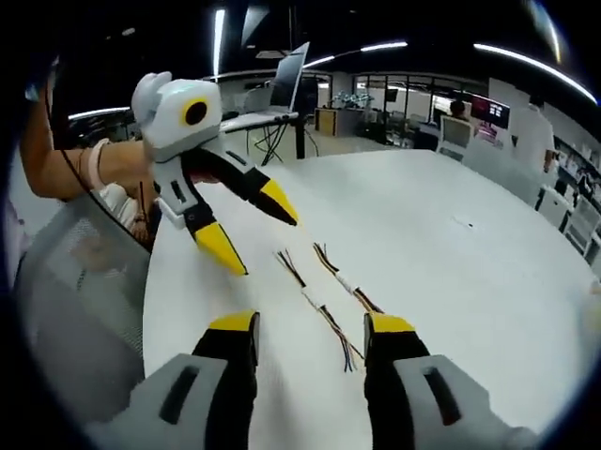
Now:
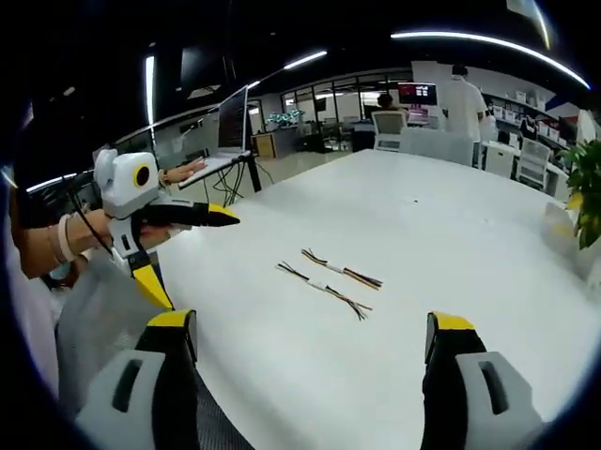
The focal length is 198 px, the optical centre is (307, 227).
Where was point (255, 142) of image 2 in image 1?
[318, 116]
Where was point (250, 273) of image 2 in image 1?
[243, 252]
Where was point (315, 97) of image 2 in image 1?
[388, 86]
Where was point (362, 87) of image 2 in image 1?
[436, 91]
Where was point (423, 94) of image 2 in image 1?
[496, 114]
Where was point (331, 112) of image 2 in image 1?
[401, 106]
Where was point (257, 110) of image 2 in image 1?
[327, 85]
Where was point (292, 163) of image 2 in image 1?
[349, 146]
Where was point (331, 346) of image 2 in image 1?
[290, 387]
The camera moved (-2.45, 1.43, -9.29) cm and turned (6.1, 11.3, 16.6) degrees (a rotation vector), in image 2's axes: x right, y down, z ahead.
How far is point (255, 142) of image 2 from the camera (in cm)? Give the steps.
Same point in image 1: (318, 116)
Lens distortion: too large to triangulate
Depth by eye: about 502.6 cm
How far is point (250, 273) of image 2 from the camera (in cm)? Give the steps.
Same point in image 1: (243, 252)
Lens distortion: small
Corrected for the turn = (243, 252) rotated by (-6.1, -11.3, -16.6) degrees = (209, 302)
Disparity in x = 209 - 250 = -41 px
Pixels from centre = 209 - 307 = -98 px
Depth = (focal length * move right - pixels from centre * move ahead) / disparity = (198 * (-2.45) - (-98) * (-9.29)) / (-41) = (-485.1 - 910.42) / (-41) = -1395.52 / (-41) = 34.0 cm
